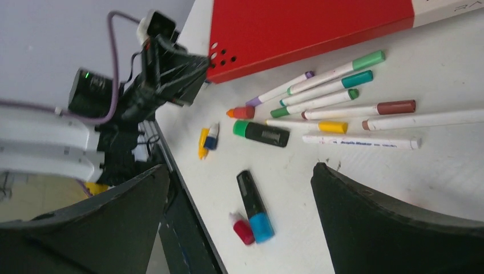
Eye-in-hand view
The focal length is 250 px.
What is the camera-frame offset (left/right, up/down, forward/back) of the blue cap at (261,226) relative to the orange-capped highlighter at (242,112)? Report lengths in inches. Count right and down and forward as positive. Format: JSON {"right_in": 0.9, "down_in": 6.2, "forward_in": -2.6}
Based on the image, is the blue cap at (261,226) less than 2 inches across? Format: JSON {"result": true}
